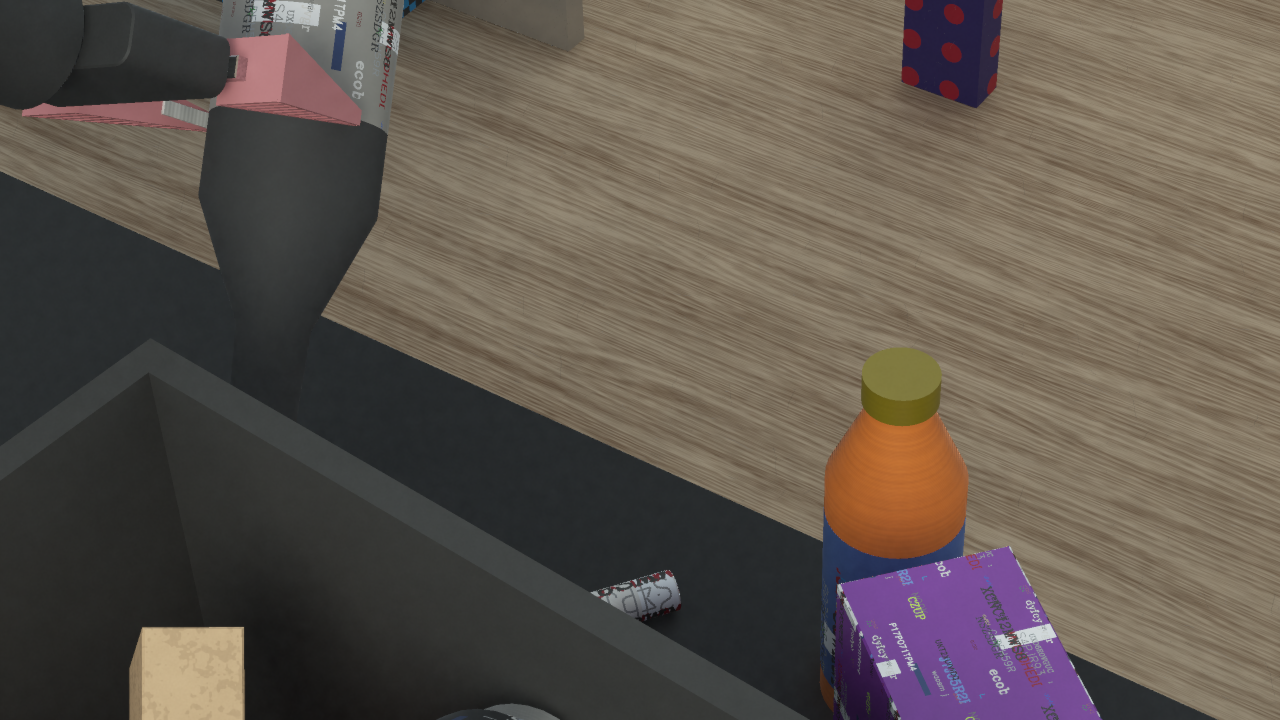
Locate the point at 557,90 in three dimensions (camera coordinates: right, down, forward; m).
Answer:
(-0.092, -0.300, 2.788)

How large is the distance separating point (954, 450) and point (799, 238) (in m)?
1.62

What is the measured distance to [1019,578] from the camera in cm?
87.6

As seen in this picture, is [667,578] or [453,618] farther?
[667,578]

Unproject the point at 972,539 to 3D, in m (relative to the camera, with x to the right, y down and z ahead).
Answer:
(0.300, 0.162, 2.255)

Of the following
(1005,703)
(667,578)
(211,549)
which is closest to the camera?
(1005,703)

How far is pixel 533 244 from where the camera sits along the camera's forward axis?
2.59 metres

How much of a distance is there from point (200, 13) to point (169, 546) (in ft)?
6.78

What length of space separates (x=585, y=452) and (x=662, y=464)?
1.17 metres

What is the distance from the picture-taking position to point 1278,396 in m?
2.38

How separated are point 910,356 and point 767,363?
1.49 m

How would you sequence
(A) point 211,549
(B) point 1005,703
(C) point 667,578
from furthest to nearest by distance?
(C) point 667,578, (A) point 211,549, (B) point 1005,703

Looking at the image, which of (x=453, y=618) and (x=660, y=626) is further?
(x=660, y=626)

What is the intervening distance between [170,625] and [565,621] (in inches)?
8.98

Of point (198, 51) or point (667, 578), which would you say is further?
point (667, 578)

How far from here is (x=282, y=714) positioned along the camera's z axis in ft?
3.21

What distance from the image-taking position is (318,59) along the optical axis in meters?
1.03

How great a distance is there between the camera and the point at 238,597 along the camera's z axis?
0.95 m

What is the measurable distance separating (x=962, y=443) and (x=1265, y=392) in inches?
11.82

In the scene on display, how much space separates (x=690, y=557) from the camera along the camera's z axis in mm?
1118

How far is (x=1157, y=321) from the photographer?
2.47m

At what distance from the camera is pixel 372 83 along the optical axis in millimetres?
1047

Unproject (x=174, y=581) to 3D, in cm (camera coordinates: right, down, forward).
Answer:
(-17.7, 8.4, 95.4)
